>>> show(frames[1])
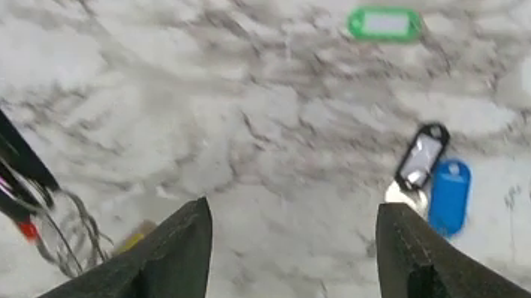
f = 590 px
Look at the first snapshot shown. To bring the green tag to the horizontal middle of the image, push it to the left.
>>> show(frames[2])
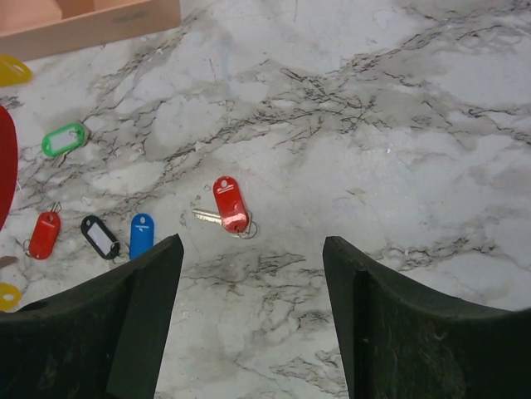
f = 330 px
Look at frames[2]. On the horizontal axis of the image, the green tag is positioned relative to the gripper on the left.
